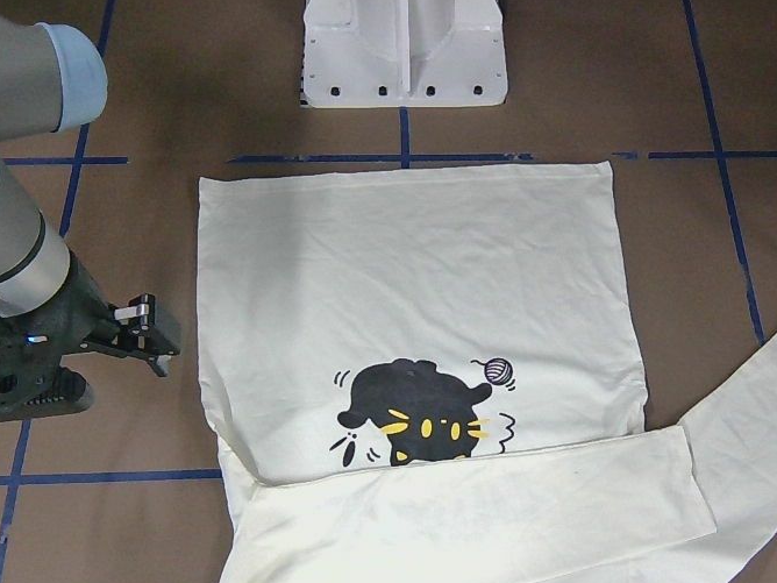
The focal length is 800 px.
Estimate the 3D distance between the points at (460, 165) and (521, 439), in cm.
36.3
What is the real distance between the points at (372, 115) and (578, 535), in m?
0.582
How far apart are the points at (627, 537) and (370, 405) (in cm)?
29.7
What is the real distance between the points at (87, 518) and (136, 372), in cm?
15.8
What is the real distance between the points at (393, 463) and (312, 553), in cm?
12.1
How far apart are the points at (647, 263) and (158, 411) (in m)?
0.574
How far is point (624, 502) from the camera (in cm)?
81.0
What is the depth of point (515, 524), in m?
0.811
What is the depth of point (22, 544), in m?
0.783
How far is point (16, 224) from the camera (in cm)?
48.7
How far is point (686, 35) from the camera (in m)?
1.115
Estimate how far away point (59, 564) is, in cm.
77.9
